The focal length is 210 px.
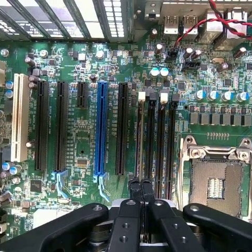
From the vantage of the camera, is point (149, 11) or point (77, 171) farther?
point (77, 171)

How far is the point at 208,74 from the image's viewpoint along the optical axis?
0.206 meters

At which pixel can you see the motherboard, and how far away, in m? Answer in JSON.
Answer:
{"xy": [86, 131], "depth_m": 0.210}

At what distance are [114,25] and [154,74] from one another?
0.057 metres

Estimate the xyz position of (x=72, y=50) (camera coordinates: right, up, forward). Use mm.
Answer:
(-55, 78, 211)

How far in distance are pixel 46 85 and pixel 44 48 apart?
41 mm

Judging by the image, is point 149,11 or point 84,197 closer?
point 149,11

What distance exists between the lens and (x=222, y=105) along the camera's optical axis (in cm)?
20.5

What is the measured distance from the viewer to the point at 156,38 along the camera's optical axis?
0.207 meters

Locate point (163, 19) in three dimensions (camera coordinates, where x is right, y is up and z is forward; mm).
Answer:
(35, 100, 193)

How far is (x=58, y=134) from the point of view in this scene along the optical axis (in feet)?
0.667

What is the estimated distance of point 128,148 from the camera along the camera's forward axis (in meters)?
0.207

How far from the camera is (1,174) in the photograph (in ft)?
0.655

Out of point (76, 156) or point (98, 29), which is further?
point (76, 156)

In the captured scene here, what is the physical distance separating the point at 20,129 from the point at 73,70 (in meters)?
0.079

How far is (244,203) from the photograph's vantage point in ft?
0.666

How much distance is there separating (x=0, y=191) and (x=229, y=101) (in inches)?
9.82

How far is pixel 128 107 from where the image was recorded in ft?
0.681
